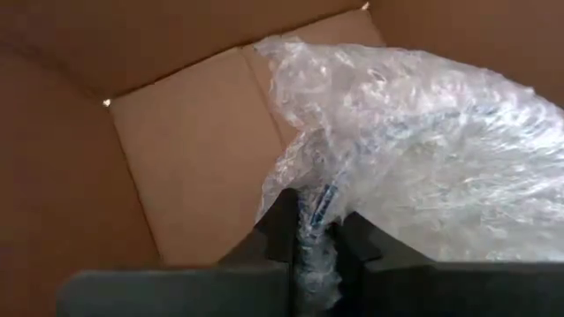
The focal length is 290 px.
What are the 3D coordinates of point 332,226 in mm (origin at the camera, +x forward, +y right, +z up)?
(79, 14, -19)

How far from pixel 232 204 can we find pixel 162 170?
0.068 m

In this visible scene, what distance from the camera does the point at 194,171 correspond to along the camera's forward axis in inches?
9.58

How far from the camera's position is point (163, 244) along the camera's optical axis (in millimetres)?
232

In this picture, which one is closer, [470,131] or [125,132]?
[470,131]

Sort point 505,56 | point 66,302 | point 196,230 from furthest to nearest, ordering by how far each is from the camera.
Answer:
1. point 196,230
2. point 505,56
3. point 66,302

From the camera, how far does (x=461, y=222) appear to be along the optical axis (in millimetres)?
121

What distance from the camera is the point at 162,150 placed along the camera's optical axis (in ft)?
0.812

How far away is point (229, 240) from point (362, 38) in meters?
0.221

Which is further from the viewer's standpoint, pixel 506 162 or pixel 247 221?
pixel 247 221

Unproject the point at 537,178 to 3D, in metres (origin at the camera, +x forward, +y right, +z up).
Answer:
(0.118, 0.106, -0.008)

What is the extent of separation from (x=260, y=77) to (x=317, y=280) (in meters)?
0.211

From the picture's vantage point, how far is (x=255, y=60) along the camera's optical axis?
26.5 cm

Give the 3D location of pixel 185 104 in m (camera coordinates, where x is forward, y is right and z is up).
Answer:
(0.255, -0.086, 0.048)

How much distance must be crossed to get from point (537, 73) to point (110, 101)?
12.38 inches

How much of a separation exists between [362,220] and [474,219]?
7.2 centimetres

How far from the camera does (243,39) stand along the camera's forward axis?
0.259 meters

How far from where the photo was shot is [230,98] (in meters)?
0.257

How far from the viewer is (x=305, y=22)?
0.899 feet

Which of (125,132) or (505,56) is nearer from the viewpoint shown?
(505,56)

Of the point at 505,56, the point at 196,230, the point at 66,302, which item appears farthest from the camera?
the point at 196,230

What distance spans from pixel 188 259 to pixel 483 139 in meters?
0.213

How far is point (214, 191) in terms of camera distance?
0.787ft
